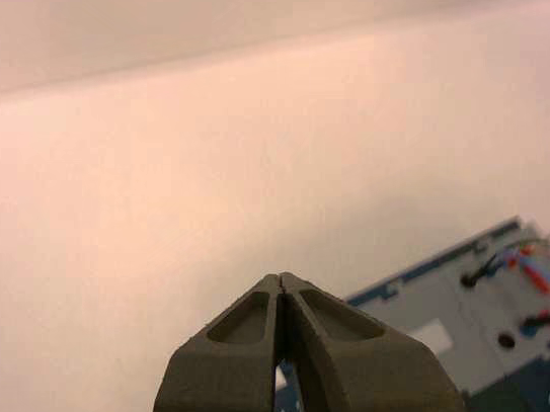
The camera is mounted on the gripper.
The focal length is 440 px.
whats closer to the camera pixel column 434, row 331 or pixel column 368, row 197
Answer in a sentence.
I'd say pixel column 434, row 331.
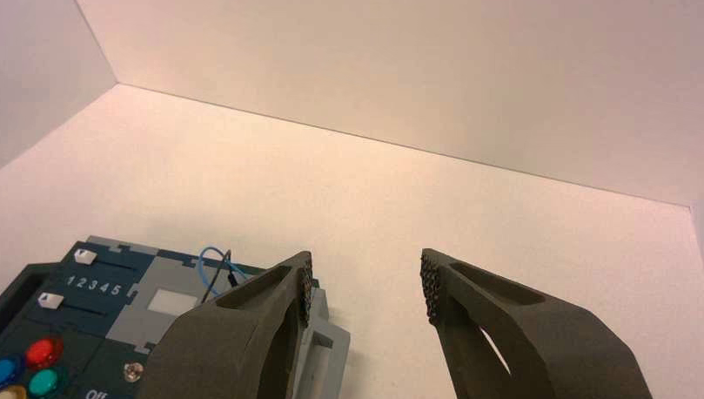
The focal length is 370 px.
whats closer to the camera pixel column 557, row 182 or pixel column 544, row 262
Answer in a sentence.
I'd say pixel column 544, row 262.
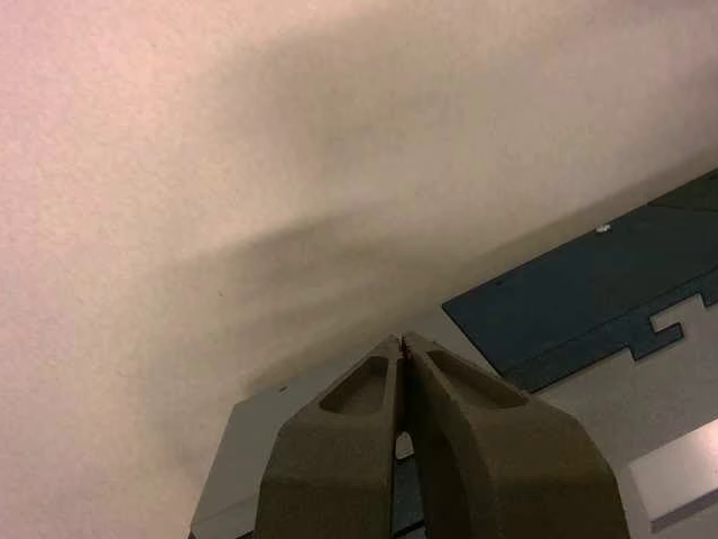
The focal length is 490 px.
whats closer to the camera pixel column 210, row 353 or pixel column 645, row 487
Answer in a sentence.
I'd say pixel column 645, row 487.
